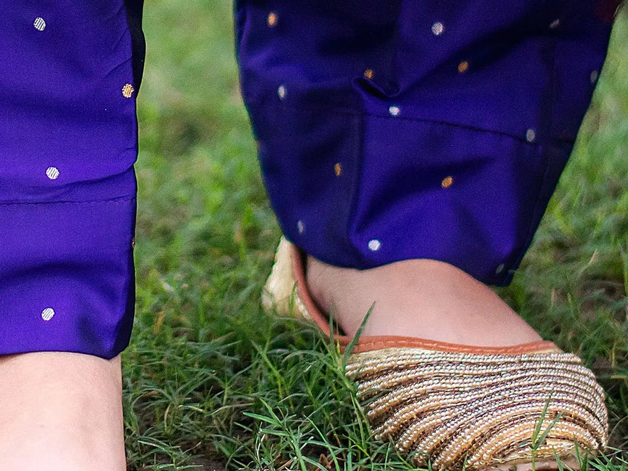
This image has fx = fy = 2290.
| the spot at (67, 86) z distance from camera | 865 mm |
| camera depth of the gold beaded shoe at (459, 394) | 925 mm |
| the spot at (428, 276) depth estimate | 977 mm |
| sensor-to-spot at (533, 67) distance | 987 mm |
